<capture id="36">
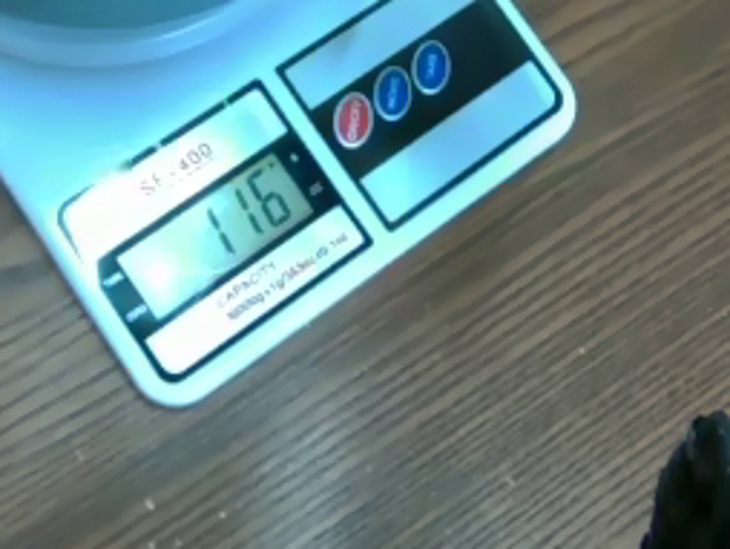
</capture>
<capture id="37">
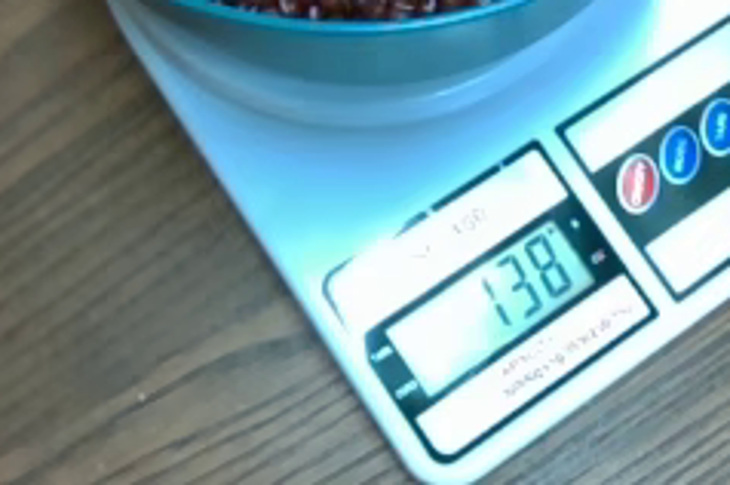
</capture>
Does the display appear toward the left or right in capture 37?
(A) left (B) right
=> B
